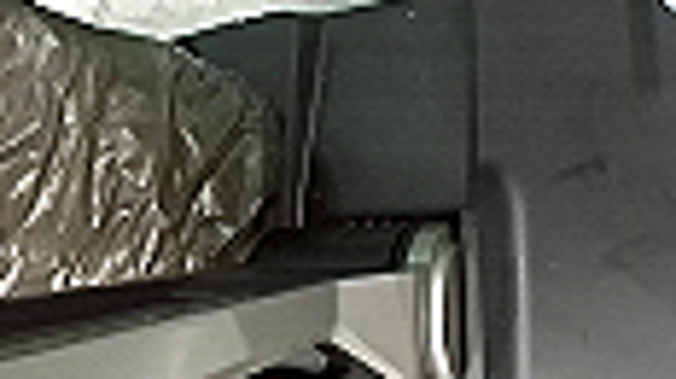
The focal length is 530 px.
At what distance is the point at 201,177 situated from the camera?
383 mm

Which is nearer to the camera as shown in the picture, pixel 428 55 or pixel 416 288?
pixel 416 288

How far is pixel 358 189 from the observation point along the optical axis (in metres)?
0.47

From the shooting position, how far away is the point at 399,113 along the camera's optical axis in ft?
1.54

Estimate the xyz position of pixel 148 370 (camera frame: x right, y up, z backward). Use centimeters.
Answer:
(-6.0, -5.8, -18.1)

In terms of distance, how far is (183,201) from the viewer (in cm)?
37.3

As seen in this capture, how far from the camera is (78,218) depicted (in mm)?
342

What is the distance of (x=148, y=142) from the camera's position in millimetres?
358

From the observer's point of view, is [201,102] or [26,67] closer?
[26,67]

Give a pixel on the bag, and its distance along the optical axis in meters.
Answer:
(84, 154), 0.342 meters

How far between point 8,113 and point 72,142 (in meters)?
0.04

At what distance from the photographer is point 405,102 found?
0.47m

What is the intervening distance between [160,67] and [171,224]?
0.11 meters

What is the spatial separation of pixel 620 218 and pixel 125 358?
1.122 ft

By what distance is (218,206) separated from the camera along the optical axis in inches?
15.36

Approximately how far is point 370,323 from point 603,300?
0.616ft

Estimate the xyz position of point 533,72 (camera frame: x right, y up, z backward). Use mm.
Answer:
(159, 95, -411)

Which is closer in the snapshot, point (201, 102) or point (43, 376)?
point (43, 376)
